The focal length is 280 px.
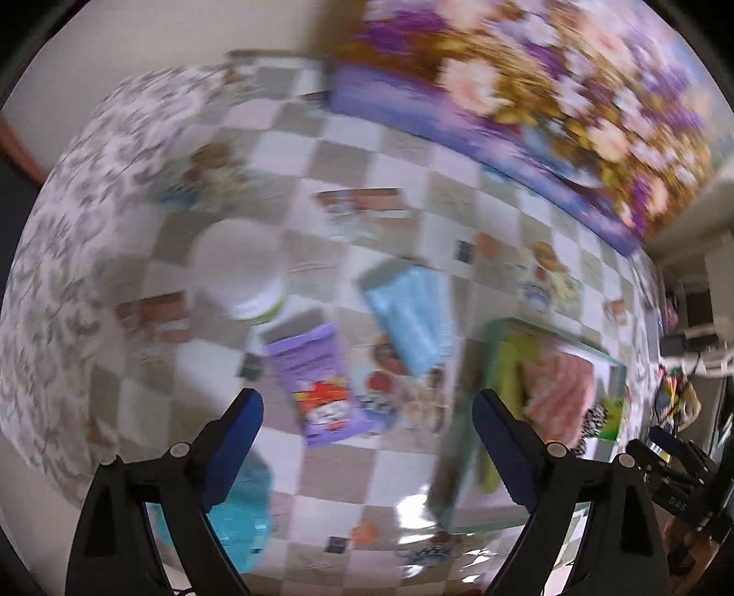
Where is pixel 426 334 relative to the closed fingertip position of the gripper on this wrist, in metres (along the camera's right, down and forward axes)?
(0.053, -0.018, 0.114)

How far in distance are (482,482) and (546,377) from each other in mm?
138

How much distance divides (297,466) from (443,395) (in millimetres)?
156

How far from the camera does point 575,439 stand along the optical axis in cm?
21.0

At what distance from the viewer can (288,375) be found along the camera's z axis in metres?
0.225

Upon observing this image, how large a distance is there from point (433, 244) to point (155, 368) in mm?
309

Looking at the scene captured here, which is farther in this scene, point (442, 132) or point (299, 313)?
point (442, 132)

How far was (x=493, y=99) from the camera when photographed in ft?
0.763

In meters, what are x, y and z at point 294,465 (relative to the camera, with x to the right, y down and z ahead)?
(-0.065, 0.138, 0.227)

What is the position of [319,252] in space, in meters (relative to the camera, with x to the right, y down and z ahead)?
(-0.044, -0.059, 0.260)

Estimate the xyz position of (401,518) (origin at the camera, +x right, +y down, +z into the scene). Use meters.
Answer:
(0.037, 0.212, 0.236)

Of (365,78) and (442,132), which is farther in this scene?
(442,132)

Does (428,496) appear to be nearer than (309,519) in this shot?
No

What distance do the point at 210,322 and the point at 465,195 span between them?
311 millimetres

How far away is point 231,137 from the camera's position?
0.259 meters

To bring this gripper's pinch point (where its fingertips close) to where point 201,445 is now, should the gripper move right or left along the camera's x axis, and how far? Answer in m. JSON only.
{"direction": "left", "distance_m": 0.050}

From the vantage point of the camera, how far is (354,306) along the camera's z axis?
0.850ft

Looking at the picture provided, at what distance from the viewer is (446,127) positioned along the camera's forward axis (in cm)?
28.4

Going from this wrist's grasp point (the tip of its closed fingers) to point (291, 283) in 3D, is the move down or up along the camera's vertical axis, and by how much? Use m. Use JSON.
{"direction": "up", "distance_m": 0.064}

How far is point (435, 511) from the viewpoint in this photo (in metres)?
0.243

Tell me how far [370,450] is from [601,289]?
42.4 cm

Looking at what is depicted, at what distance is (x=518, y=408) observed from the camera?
24.8 centimetres

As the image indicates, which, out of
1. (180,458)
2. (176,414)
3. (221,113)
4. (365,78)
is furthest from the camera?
(221,113)

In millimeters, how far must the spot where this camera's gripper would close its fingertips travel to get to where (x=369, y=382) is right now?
124

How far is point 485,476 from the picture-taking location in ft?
0.796

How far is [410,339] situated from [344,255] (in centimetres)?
10.1

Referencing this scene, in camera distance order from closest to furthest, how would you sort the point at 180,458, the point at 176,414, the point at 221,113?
the point at 180,458, the point at 176,414, the point at 221,113
